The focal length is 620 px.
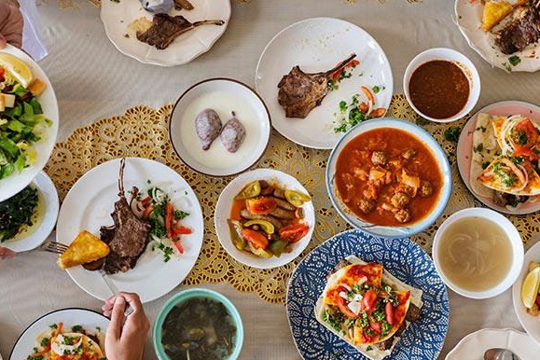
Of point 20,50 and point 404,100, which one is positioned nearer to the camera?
point 20,50

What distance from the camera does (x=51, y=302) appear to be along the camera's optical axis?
228cm

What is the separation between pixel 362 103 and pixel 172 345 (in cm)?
118

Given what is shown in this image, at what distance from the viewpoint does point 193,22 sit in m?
2.47

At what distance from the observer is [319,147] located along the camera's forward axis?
7.84 ft

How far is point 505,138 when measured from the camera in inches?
92.6

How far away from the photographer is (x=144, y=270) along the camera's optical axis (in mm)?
2287

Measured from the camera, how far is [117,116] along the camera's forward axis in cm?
242

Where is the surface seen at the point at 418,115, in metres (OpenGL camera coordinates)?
(0.58, 0.25, -2.44)

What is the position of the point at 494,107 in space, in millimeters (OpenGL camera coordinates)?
(875, 282, -2437)

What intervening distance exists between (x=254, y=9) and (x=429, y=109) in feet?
2.67

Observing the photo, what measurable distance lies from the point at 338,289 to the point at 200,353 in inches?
21.9

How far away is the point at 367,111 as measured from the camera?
8.01 ft

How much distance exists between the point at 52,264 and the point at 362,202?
119 centimetres

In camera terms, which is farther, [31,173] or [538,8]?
[538,8]

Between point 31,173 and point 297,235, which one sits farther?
point 297,235

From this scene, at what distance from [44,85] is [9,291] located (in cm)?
81

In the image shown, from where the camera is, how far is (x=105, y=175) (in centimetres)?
232

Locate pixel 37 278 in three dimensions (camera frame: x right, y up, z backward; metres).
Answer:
(-0.87, -0.37, -2.29)

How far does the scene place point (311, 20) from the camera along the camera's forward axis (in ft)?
8.14

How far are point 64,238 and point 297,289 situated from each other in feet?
2.92
